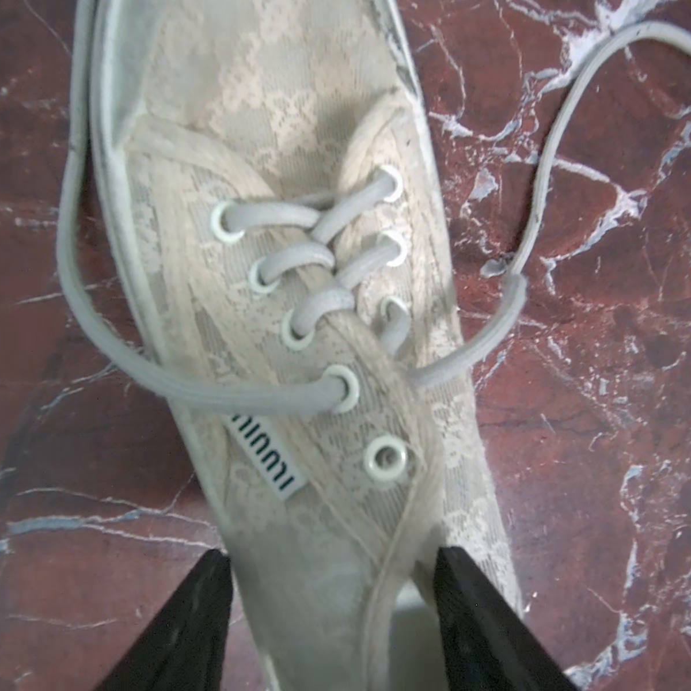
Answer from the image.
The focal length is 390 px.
(1) What translation, sideways and vertical only, points the jaws at the shoe at (307, 363)? No need to be exact.
Solution: Left 1 centimetre and up 5 centimetres
(2) Along the approach direction, how far must the gripper still advance to reach the shoe at (307, 363)? No need to be exact.
Solution: 1 centimetre
